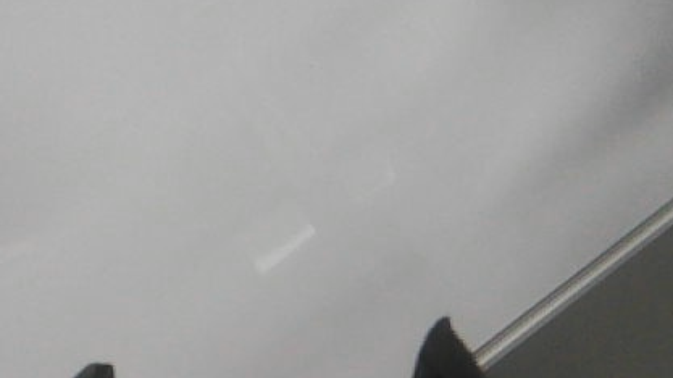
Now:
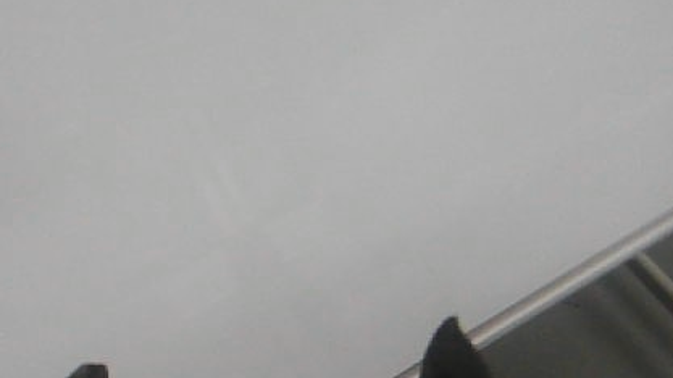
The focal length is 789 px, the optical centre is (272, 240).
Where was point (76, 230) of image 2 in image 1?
[172, 231]
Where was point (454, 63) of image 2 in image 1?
[535, 1]
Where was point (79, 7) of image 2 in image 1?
[149, 10]
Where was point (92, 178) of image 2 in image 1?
[182, 178]
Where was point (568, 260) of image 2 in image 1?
[670, 185]
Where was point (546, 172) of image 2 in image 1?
[641, 98]
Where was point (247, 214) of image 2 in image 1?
[337, 189]
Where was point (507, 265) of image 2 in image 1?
[606, 200]
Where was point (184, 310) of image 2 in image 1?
[286, 294]
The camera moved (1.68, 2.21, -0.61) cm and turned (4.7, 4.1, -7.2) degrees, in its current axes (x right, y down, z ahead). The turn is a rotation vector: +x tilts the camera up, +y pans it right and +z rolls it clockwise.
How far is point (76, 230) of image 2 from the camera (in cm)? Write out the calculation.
Match in image 1: (172, 231)
Lens distortion: small
With the camera's turn undone = (172, 231) rotated by (-4.7, -4.1, 7.2) degrees = (112, 280)
Shift in y = 280 - 230 = 50 px
Pixels from centre = 280 - 240 = 40 px
Depth = (focal length · move down - pixels from centre · move ahead) / shift = (789 · 2.21 - 40 · (-0.61)) / 50 = (1743.69 - (-24.4)) / 50 = 1768.09 / 50 = 35.4 cm
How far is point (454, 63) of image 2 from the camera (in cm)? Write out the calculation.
Match in image 1: (535, 1)
Lens distortion: small
With the camera's turn undone = (535, 1) rotated by (-4.7, -4.1, 7.2) degrees = (492, 104)
Shift in y = 104 - 63 = 41 px
Pixels from centre = 104 - 240 = -136 px
Depth = (focal length · move down - pixels from centre · move ahead) / shift = (789 · 2.21 - (-136) · (-0.61)) / 41 = (1743.69 - 82.96) / 41 = 1660.73 / 41 = 40.5 cm
